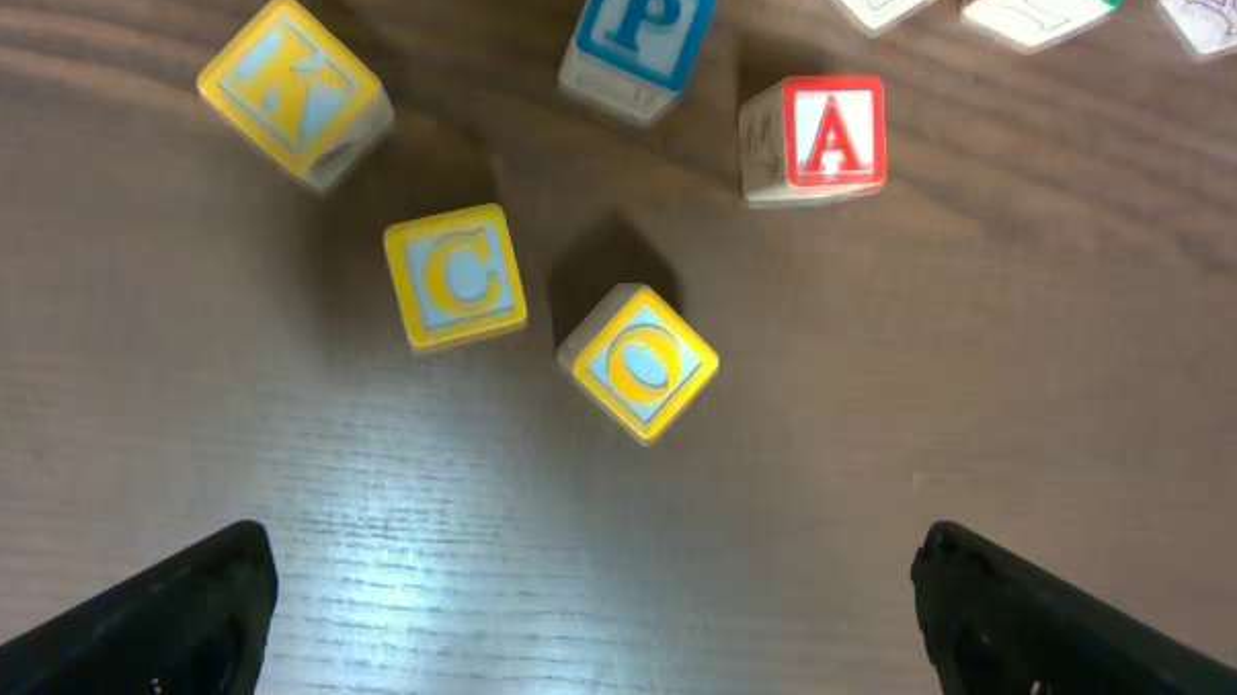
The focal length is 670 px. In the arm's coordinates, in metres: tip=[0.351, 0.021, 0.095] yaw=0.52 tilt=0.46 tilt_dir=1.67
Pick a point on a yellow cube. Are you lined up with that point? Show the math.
Yellow cube: pixel (454, 271)
Going straight down, the gripper lands at: (516, 426)
Offset right in the picture ≈ -0.018 m
Offset up in the picture ≈ 0.044 m
Picture right, in the arm's axes = (cos(yaw), sin(yaw)) = (cos(0.52), sin(0.52)) = (0.868, 0.497)
Picture up, in the arm's axes = (-sin(yaw), cos(yaw)) = (-0.497, 0.868)
Move = offset right × picture right + offset up × picture up = -0.018 × (0.868, 0.497) + 0.044 × (-0.497, 0.868) = (-0.037, 0.029) m
Target = tip + move = (0.351, 0.021) + (-0.037, 0.029) = (0.314, 0.050) m
Length of the move = √((-0.037)² + 0.029²) = 0.047 m
Lined up (within 0.02 m)? 0.047 ≥ 0.02, so no
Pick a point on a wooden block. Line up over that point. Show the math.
Wooden block: pixel (641, 29)
Going straight down, the gripper lands at: (516, 426)
Offset right in the picture ≈ 0.028 m
Offset up in the picture ≈ 0.105 m
Picture right, in the arm's axes = (cos(yaw), sin(yaw)) = (cos(0.52), sin(0.52)) = (0.868, 0.497)
Picture up, in the arm's axes = (-sin(yaw), cos(yaw)) = (-0.497, 0.868)
Move = offset right × picture right + offset up × picture up = 0.028 × (0.868, 0.497) + 0.105 × (-0.497, 0.868) = (-0.028, 0.105) m
Target = tip + move = (0.351, 0.021) + (-0.028, 0.105) = (0.323, 0.126) m
Length of the move = √((-0.028)² + 0.105²) = 0.109 m
Already lined up (within 0.02 m)? 0.109 ≥ 0.02, so no
